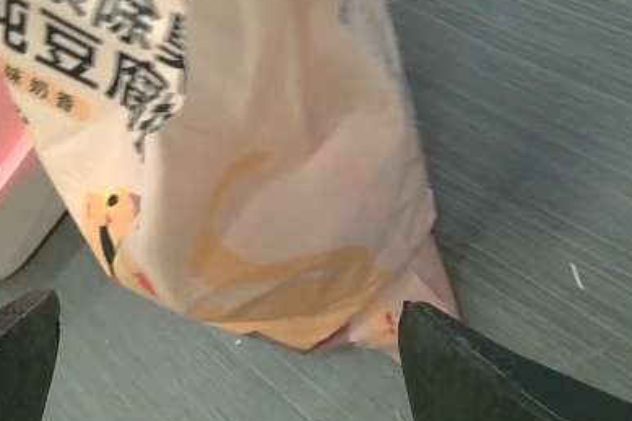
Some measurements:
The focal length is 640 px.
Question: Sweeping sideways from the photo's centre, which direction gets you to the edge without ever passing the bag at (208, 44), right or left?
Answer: right

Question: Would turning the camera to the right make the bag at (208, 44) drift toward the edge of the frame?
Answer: yes

